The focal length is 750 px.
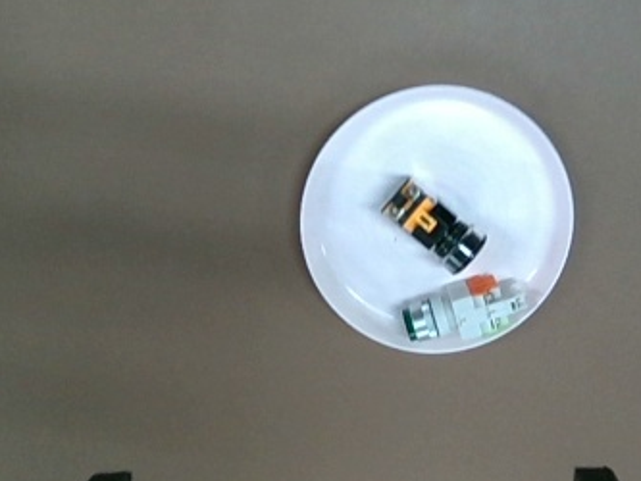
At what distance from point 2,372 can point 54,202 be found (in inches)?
5.16

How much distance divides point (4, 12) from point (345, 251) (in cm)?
26.8

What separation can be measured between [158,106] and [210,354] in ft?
0.583

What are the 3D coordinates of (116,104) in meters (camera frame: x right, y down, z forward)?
(-0.133, -0.090, 0.504)

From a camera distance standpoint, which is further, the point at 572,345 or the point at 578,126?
the point at 572,345

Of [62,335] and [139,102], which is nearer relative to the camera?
[139,102]

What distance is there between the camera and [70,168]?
1.693 feet

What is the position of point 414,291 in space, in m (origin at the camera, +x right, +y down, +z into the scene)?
(0.067, 0.036, 0.522)

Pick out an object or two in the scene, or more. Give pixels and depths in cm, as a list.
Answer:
- switch [432,226]: 47.2 cm

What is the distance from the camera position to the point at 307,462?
1.851 ft

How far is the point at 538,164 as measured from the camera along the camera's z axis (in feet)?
1.607

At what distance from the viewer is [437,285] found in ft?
1.705

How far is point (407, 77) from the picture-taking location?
48.9 centimetres

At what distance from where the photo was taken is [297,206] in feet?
1.692

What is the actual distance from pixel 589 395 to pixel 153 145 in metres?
0.360

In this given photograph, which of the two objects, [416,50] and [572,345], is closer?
[416,50]

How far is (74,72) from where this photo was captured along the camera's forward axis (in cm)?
50.0

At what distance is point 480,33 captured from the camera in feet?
1.570
